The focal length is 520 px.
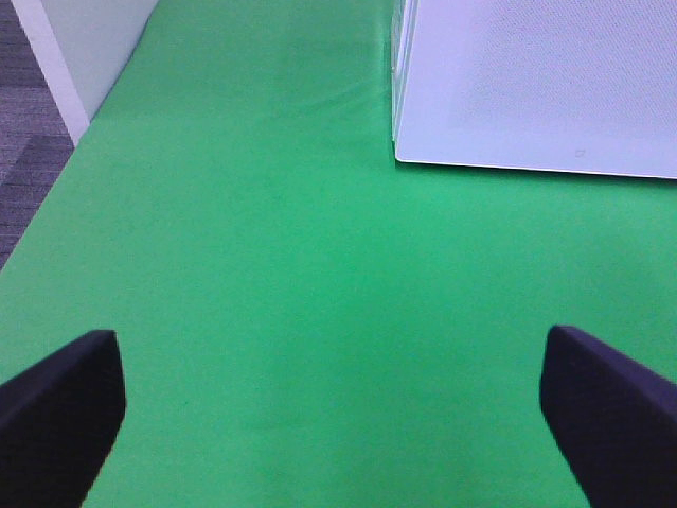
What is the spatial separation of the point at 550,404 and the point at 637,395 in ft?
0.11

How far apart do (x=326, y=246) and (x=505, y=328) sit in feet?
0.57

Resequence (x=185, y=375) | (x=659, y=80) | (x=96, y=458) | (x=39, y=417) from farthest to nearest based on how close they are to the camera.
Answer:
(x=659, y=80) > (x=185, y=375) > (x=96, y=458) > (x=39, y=417)

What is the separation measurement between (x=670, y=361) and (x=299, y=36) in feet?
1.93

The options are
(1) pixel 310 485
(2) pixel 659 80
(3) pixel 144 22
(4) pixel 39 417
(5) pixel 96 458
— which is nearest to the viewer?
(4) pixel 39 417

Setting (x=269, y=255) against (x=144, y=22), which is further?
(x=144, y=22)

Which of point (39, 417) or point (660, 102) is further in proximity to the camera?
point (660, 102)

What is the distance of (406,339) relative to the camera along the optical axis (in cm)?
43.1

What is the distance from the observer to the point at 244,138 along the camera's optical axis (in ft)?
1.93

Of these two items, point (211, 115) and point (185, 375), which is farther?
point (211, 115)

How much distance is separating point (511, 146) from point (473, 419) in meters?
0.28

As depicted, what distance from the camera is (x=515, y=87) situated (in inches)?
18.75

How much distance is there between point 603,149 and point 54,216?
542 mm

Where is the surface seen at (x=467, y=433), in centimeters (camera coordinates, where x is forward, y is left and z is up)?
(38.5, -9.3, -12.8)

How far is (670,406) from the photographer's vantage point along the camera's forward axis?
8.5cm

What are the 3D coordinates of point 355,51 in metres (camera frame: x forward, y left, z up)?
(0.706, -0.023, 0.277)

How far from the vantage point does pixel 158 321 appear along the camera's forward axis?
1.432 ft

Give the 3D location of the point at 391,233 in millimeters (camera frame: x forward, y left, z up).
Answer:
(503, -51, 19)

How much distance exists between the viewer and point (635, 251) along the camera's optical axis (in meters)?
0.49

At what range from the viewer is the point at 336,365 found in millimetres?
416

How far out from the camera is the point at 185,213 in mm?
513

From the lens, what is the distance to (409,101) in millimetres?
490

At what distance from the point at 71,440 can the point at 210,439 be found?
0.975 feet
